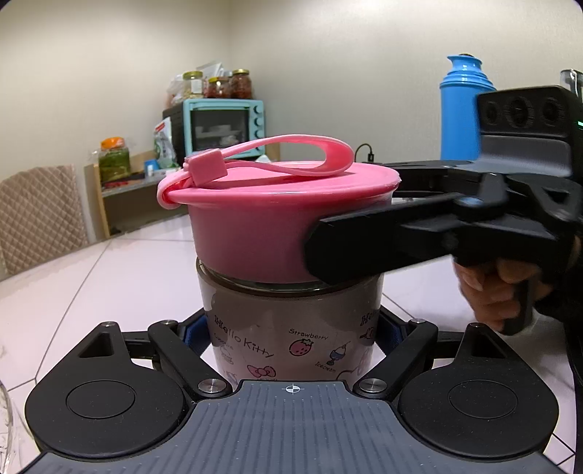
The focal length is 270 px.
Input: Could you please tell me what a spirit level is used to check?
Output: Whether a surface is level or plumb
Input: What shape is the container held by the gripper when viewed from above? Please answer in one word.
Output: Round
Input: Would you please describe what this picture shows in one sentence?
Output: A black gripper is around a pale container with a pink looped lid over a white tiled table, with a toaster oven, jars and a blue flask in the background.
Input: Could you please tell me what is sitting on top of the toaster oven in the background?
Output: Jars and a bag
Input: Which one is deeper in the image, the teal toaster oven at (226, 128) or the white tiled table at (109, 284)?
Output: The teal toaster oven is further away.
